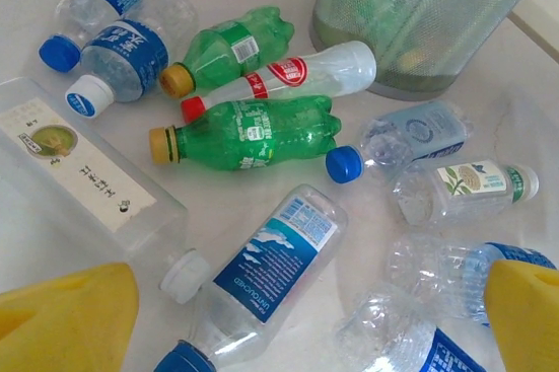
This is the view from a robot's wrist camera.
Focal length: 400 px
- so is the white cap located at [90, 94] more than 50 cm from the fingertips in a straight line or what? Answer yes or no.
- no
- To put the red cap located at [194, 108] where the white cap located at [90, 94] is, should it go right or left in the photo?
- left
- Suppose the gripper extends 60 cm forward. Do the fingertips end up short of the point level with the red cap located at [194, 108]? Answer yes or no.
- no
